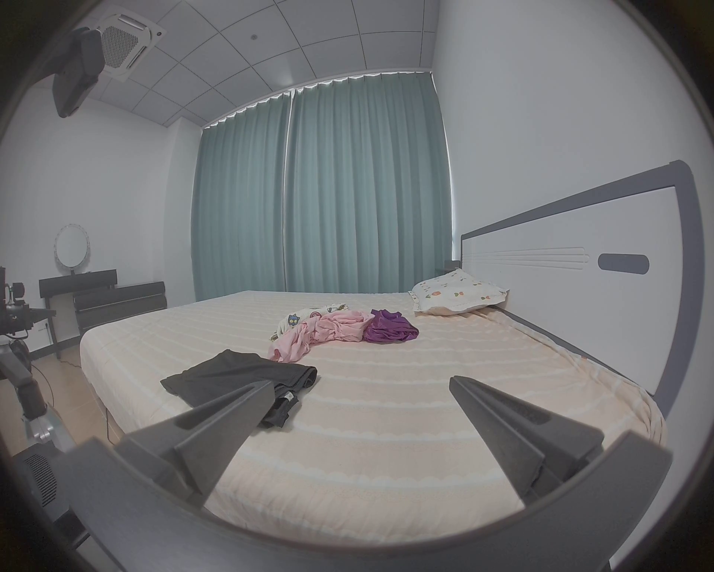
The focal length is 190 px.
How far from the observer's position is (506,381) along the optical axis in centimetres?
33.5

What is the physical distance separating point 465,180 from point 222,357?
1.728m

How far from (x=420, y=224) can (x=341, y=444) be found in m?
1.820

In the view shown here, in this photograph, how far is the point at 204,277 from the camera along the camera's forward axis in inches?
88.93

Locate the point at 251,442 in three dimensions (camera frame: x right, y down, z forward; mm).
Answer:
(-160, 235, 221)

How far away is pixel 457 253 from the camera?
5.069 ft

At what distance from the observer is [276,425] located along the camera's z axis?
25.0 centimetres

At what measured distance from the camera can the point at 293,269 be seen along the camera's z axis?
2.010 metres

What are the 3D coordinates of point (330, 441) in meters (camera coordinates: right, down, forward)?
(-0.039, 0.231, 0.241)

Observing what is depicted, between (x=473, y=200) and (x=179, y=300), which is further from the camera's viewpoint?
(x=179, y=300)

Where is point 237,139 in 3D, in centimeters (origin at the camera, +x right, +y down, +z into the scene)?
(-158.5, -195.2, 190.8)

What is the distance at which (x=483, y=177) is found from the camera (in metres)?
0.924

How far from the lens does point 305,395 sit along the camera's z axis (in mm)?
349

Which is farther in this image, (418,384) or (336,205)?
(336,205)

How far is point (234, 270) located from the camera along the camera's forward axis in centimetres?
215.3

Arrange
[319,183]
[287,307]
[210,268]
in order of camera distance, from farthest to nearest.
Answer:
1. [210,268]
2. [319,183]
3. [287,307]

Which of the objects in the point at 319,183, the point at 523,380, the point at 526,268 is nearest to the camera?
the point at 523,380

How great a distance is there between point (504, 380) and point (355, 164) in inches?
80.12

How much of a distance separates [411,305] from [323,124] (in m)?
2.110

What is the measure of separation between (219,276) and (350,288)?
177.4cm

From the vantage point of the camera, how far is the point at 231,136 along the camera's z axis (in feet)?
6.284

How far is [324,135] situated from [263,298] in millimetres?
1795

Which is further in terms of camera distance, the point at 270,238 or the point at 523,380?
the point at 270,238
